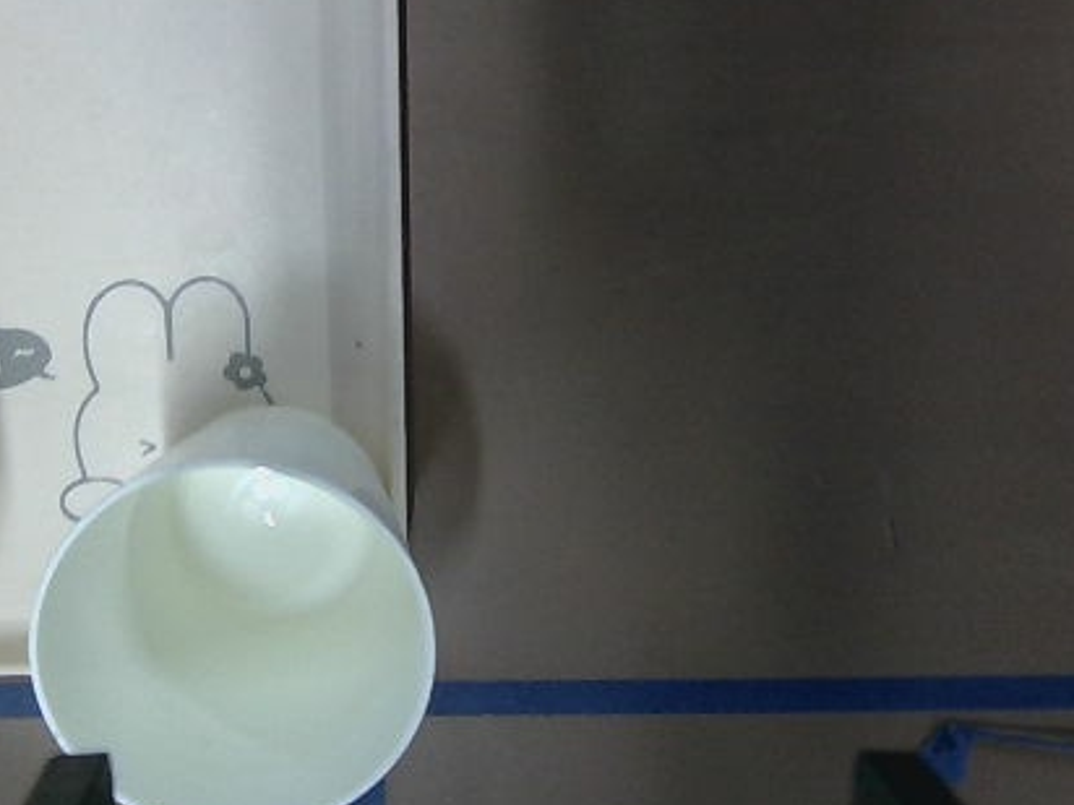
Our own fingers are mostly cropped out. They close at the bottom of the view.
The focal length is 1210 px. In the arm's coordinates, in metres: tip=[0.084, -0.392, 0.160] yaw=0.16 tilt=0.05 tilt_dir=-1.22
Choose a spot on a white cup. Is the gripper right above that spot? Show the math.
White cup: pixel (233, 626)
Spot straight below the gripper: (447, 472)
Offset right in the image ≈ -0.056 m
Offset up in the image ≈ -0.038 m
Image right, in the arm's axes = (cos(yaw), sin(yaw)) = (cos(0.16), sin(0.16)) = (0.987, 0.159)
Image up, in the arm's axes = (-sin(yaw), cos(yaw)) = (-0.159, 0.987)
Move = offset right × image right + offset up × image up = -0.056 × (0.987, 0.159) + (-0.038) × (-0.159, 0.987) = (-0.049, -0.046) m
Goal = tip + move = (0.084, -0.392) + (-0.049, -0.046) = (0.035, -0.438) m
Distance to move = √((-0.049)² + (-0.046)²) = 0.067 m
Lined up (within 0.02 m)? 0.067 ≥ 0.02, so no
